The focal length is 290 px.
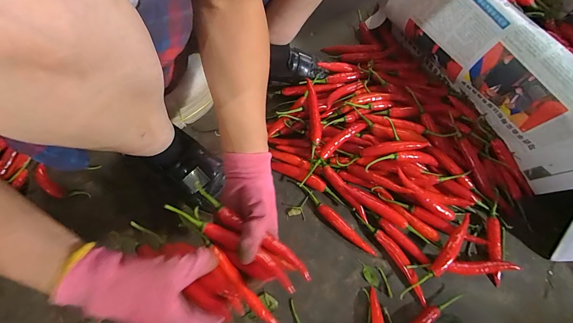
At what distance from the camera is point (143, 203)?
0.53m

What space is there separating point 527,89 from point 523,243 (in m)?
0.27

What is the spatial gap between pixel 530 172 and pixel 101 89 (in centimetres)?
65.7

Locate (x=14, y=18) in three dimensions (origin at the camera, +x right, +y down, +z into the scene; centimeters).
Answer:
(-12.2, -6.4, 13.1)

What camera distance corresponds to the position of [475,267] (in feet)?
1.54

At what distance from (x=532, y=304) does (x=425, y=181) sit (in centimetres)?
25.3

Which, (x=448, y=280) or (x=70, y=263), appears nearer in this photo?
(x=70, y=263)

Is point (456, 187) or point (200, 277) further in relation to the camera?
point (456, 187)

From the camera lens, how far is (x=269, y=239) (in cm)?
35.2

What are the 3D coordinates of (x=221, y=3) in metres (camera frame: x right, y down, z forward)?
(-0.068, -0.164, 0.305)

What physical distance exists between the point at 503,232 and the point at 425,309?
0.653 feet

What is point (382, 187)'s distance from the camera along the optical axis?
52.4 cm

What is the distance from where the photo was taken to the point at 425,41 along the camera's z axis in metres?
0.53

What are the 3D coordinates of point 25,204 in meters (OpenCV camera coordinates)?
(-0.237, 0.039, 0.266)

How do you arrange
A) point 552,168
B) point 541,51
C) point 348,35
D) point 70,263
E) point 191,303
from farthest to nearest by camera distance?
point 348,35, point 552,168, point 541,51, point 191,303, point 70,263

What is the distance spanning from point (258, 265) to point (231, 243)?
0.129ft

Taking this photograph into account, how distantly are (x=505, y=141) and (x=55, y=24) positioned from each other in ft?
2.14

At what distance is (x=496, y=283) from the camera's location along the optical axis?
1.573ft

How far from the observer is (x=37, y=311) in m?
0.45

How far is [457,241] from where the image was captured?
472 mm

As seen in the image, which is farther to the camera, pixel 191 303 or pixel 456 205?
pixel 456 205

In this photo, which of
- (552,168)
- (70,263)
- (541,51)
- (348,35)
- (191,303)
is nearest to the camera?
(70,263)

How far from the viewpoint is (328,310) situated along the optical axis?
456mm
